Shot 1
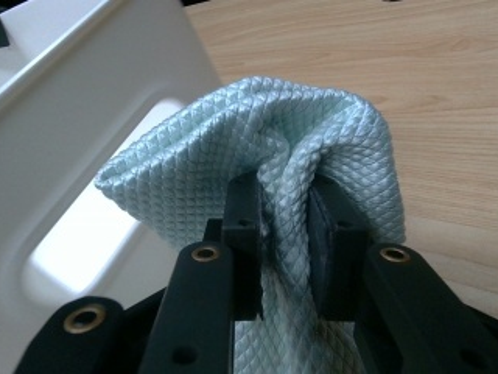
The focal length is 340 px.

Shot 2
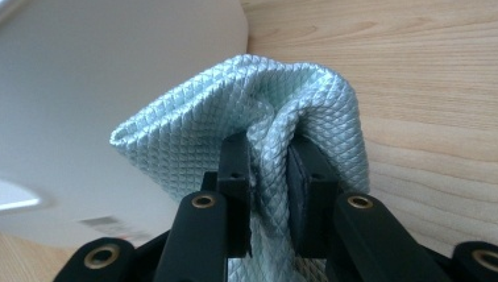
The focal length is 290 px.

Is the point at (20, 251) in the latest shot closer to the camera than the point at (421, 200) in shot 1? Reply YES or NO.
NO.
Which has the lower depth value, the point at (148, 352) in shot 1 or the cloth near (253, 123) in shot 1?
The point at (148, 352) in shot 1.
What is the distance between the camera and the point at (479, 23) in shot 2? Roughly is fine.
192 mm.
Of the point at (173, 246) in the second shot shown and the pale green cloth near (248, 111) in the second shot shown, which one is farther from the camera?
The pale green cloth near (248, 111) in the second shot shown.
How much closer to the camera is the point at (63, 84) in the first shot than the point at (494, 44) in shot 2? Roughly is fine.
87 mm.
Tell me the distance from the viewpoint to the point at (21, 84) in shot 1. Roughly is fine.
84 mm.
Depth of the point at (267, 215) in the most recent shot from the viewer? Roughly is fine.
88 mm.
